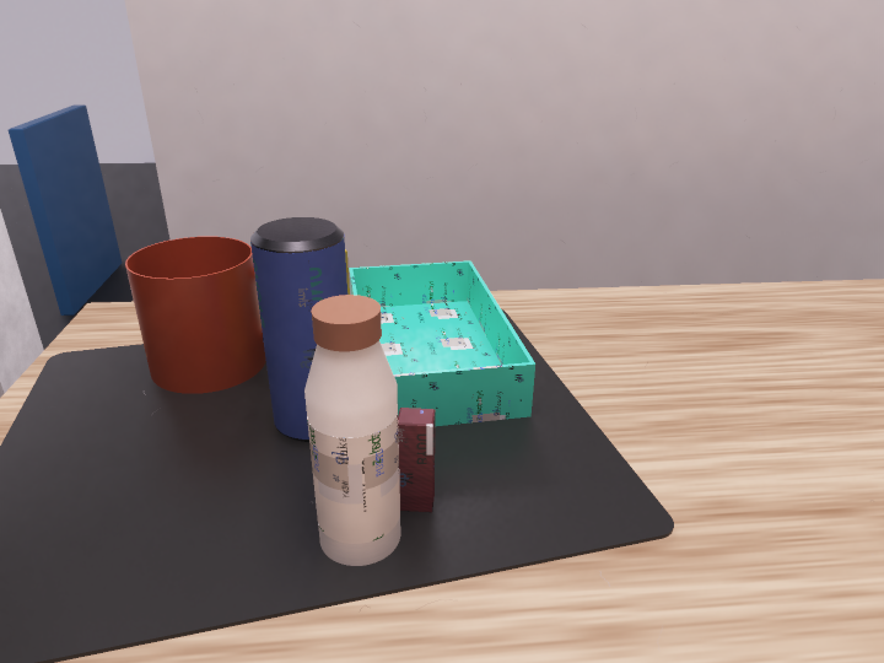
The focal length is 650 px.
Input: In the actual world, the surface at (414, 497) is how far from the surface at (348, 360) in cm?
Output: 11.2 centimetres
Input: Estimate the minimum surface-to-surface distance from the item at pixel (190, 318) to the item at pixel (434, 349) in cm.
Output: 3.9 centimetres
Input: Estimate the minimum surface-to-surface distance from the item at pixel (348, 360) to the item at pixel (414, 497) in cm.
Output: 0.5 centimetres
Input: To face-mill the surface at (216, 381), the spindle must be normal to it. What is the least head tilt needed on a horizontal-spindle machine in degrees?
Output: 0°
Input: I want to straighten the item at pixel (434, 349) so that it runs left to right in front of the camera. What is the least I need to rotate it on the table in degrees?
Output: 79°
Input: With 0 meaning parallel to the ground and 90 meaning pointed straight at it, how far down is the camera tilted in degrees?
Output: 27°
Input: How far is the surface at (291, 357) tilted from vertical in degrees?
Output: 0°
